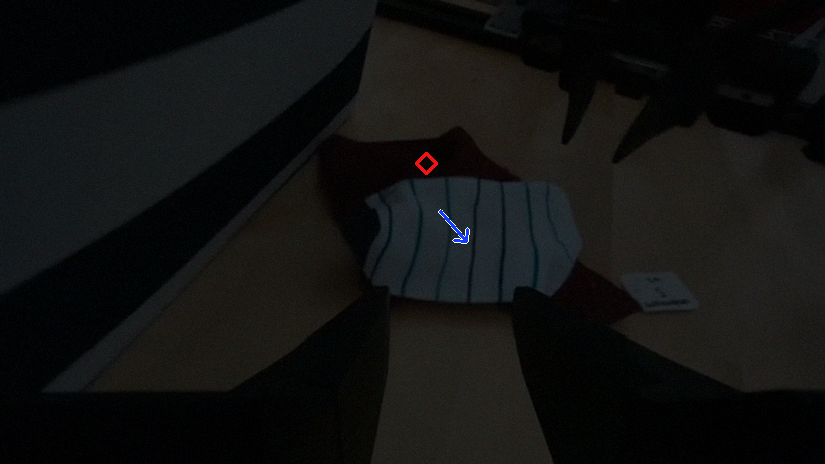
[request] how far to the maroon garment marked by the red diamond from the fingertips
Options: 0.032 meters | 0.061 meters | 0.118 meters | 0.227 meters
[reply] 0.227 meters
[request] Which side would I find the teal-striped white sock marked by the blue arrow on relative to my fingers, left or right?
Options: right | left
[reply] right
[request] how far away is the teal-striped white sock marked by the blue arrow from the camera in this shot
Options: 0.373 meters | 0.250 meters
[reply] 0.250 meters
